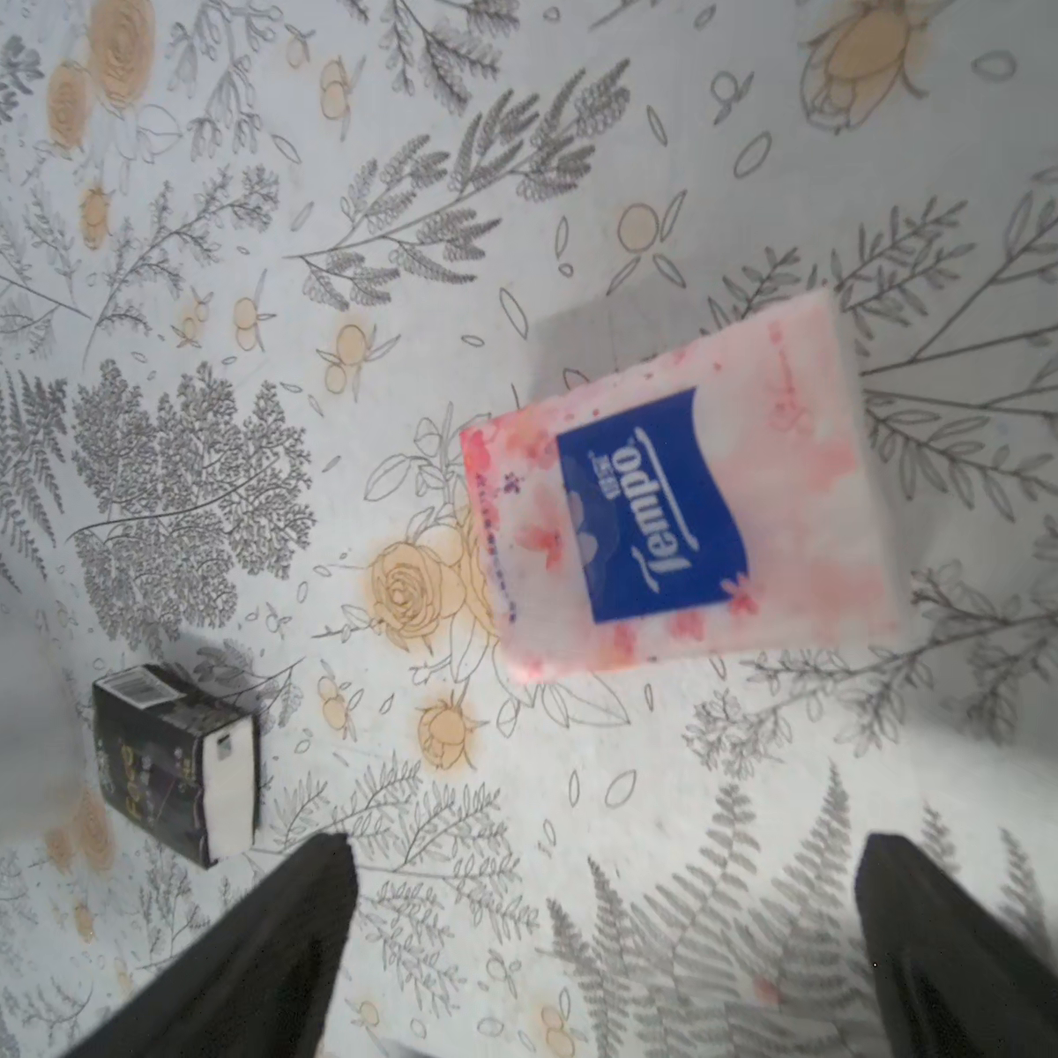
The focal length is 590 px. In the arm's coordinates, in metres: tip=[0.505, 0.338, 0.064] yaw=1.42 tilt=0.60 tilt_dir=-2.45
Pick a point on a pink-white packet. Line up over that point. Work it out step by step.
Pink-white packet: at (681, 509)
Where the gripper would land: (695, 758)
Offset right in the picture ≈ 0.006 m (measured parallel to the ground, though from here the point appears left of the landing spot)
Offset up in the picture ≈ 0.054 m
Picture right, in the arm's axes = (cos(yaw), sin(yaw)) = (cos(1.42), sin(1.42)) = (0.150, 0.989)
Picture up, in the arm's axes = (-sin(yaw), cos(yaw)) = (-0.989, 0.150)
Move = offset right · picture right + offset up · picture up = 0.006 · (0.150, 0.989) + 0.054 · (-0.989, 0.150) = (-0.053, 0.014) m
Target = tip + move = (0.505, 0.338) + (-0.053, 0.014) = (0.452, 0.352) m
Length of the move = √((-0.053)² + 0.014²) = 0.055 m
Lined up to begin with (within 0.02 m)? 0.055 ≥ 0.02, so no
